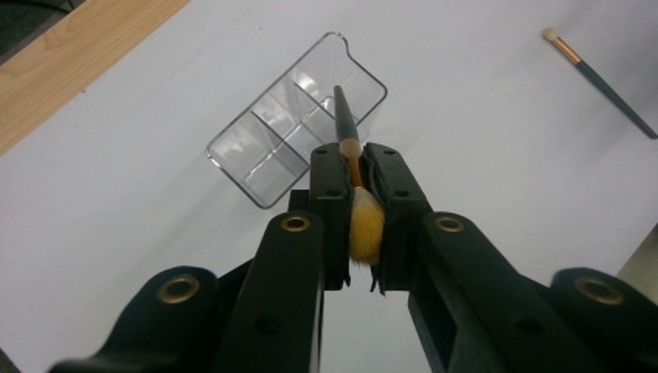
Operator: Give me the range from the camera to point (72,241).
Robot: 312 mm.
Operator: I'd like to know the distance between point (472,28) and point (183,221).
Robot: 358 mm.
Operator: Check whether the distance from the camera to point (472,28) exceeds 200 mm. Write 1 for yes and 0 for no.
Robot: 1
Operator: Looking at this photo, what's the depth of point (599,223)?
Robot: 325 mm.
